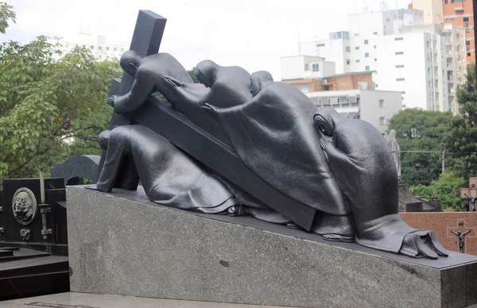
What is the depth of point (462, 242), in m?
10.469
